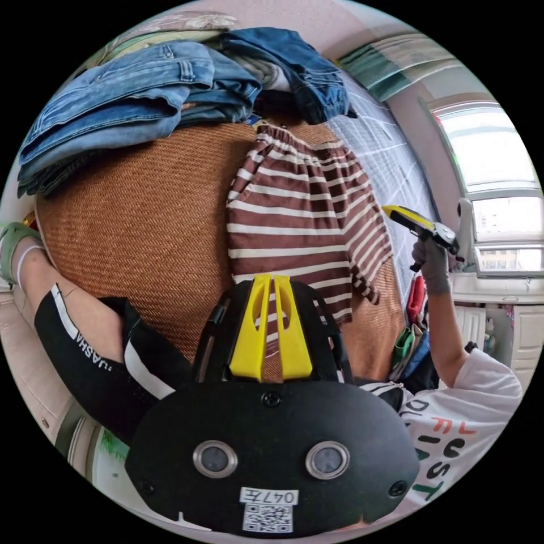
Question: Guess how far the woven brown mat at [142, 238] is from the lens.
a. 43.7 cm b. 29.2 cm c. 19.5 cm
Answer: c

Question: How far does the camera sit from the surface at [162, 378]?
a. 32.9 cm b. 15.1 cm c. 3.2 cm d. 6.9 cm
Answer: b

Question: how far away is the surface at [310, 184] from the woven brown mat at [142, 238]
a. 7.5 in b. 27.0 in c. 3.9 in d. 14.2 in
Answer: d

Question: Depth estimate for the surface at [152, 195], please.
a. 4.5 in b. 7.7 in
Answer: b

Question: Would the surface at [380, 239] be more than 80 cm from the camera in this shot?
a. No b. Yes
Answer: a

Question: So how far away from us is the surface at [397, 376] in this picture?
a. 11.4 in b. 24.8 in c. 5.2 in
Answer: b

